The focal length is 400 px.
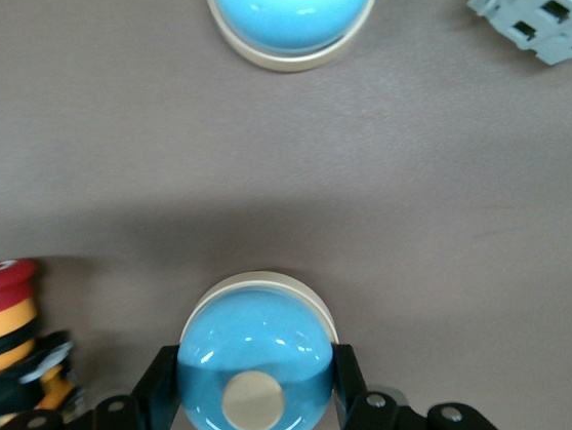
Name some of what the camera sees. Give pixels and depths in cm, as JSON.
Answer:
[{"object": "blue bell", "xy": [255, 379], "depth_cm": 12.2}]

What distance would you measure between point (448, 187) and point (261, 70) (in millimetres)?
90

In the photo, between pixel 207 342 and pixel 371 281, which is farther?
pixel 371 281

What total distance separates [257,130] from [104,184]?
0.221 ft

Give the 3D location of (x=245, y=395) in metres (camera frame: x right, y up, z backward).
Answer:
(-0.013, -0.056, -0.121)

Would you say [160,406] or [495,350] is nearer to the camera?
[160,406]

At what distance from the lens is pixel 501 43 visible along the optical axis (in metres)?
0.16

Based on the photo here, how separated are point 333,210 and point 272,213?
0.03m

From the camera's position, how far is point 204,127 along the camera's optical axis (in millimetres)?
161

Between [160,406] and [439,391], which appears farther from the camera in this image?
[439,391]

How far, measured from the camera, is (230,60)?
15.9 centimetres

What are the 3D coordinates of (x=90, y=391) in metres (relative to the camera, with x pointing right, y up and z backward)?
(-0.086, -0.078, -0.172)

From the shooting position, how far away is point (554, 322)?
169 mm

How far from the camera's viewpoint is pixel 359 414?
0.11m

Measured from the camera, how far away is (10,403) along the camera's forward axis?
5.70 inches

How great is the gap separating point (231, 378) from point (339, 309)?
0.06 meters

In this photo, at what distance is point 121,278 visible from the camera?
0.548ft

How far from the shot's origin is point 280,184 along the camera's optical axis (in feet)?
0.54
